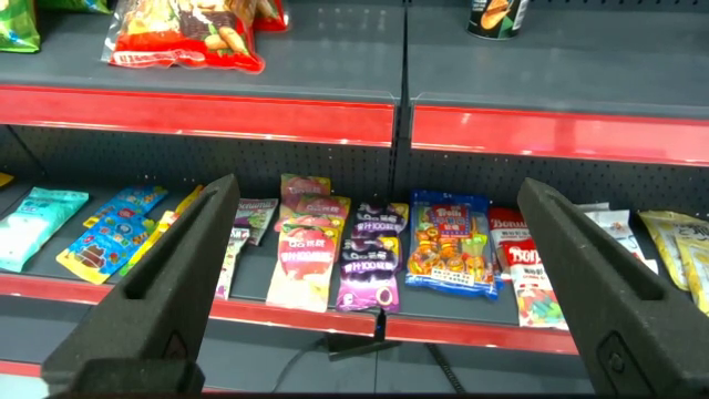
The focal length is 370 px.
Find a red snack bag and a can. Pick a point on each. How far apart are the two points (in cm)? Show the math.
Red snack bag: pixel (193, 33), depth ≈ 39.2 cm
Can: pixel (503, 22), depth ≈ 43.9 cm
Gap in the image plane ≈ 35.5 cm
Depth gap = 43.9 - 39.2 = 4.7 cm
Total distance = sqrt(gap in the image plane^2 + depth gap^2) = sqrt(35.5^2 + 4.7^2) = 35.8 cm
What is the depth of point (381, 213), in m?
0.769
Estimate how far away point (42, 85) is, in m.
0.393
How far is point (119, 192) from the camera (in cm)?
88.7
